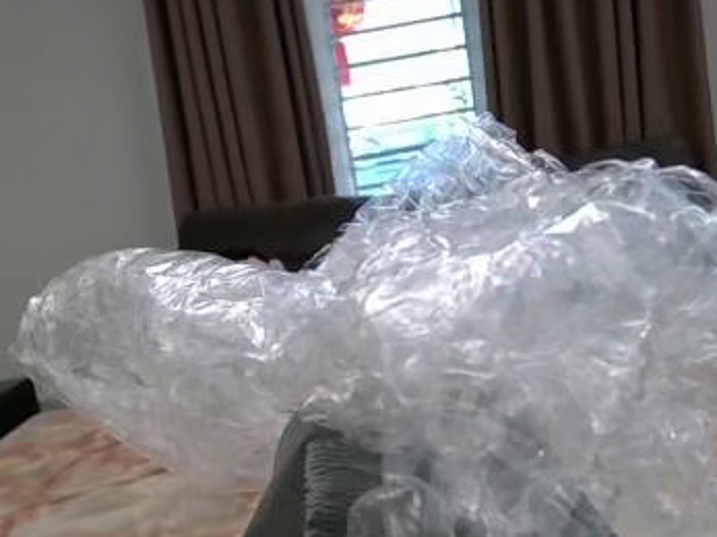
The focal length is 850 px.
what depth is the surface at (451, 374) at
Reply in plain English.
The surface at (451, 374) has a depth from the camera of 7.5 centimetres.
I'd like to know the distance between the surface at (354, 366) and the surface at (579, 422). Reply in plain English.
Going straight from the surface at (354, 366) to the surface at (579, 422) covers 2.2 centimetres.
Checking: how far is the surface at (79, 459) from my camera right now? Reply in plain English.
Relative to the camera, the surface at (79, 459) sits at a depth of 85.6 centimetres.
